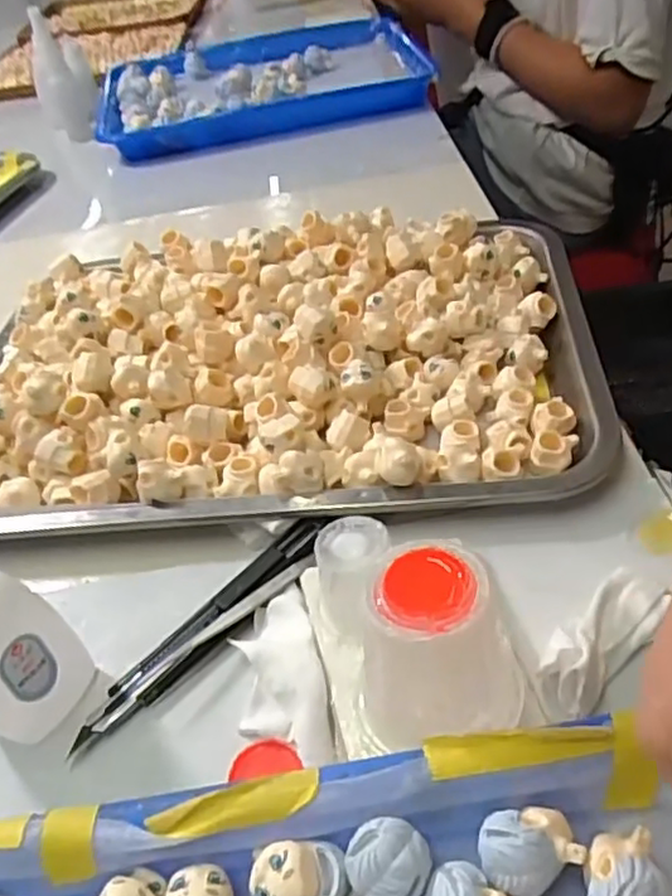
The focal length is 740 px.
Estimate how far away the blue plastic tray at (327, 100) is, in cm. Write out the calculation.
Endpoints: (96, 126), (432, 62)
Real size ≈ 35.9 cm
Apparent size = √((432 − 96)² + (126 − 62)²) = 342 px
Distance = focal length × real size ÷ apparent size = 740 × 35.9 ÷ 342 = 77.7 cm
